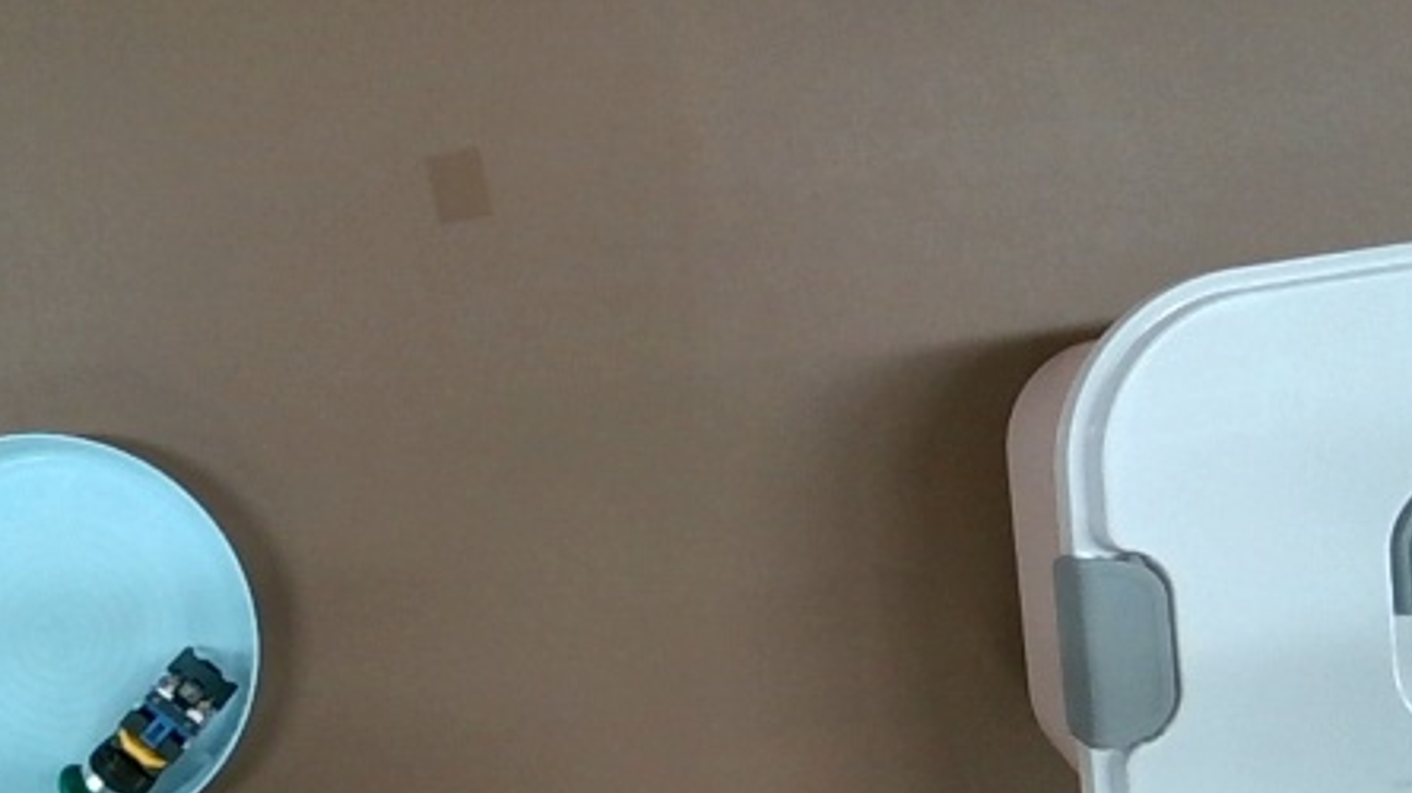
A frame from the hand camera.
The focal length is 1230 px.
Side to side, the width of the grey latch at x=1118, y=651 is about 4 centimeters.
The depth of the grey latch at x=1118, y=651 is 40 centimeters.
